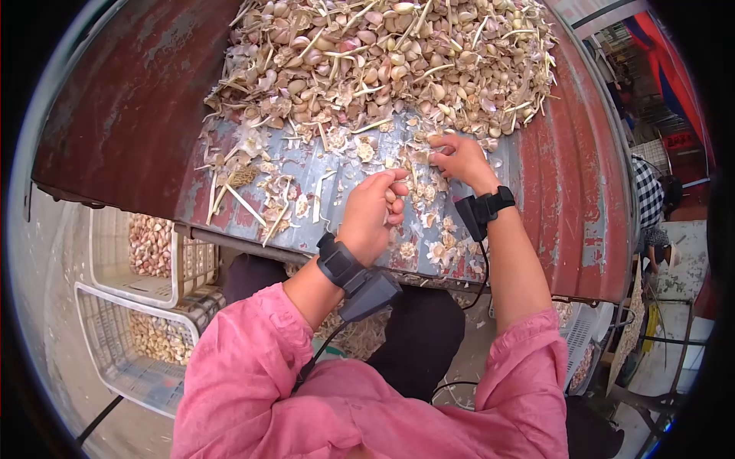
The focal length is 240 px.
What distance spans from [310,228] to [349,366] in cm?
25.4

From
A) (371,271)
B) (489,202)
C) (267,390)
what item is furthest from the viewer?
(371,271)

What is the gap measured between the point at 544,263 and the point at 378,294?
0.294 metres

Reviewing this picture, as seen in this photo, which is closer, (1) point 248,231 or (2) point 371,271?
(1) point 248,231

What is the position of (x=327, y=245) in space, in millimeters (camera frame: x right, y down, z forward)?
(-43, 18, 250)

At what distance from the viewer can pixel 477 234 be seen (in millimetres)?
331

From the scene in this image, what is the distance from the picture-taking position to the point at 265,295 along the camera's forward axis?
0.770 feet

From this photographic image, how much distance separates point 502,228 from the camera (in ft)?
0.868

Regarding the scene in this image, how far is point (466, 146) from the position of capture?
31.0cm

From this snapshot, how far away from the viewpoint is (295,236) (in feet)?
1.016

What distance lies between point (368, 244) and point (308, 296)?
0.280 feet

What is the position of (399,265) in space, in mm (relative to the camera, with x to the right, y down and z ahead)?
(47, 54, 349)

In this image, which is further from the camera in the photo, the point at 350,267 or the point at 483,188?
the point at 483,188

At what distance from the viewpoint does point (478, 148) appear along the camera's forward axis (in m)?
0.309

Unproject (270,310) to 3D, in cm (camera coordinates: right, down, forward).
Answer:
(-10.3, 8.6, 22.3)

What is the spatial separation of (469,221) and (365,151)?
0.627 feet

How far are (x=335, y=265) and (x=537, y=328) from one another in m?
0.249

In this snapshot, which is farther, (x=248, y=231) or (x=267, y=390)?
(x=248, y=231)

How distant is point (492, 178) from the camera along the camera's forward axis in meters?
0.284

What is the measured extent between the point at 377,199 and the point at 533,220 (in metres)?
0.310

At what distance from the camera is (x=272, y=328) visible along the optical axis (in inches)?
8.69

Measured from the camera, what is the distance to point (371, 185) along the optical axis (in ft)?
0.903

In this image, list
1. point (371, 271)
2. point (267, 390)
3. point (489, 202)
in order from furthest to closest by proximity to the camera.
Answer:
point (371, 271) > point (489, 202) > point (267, 390)
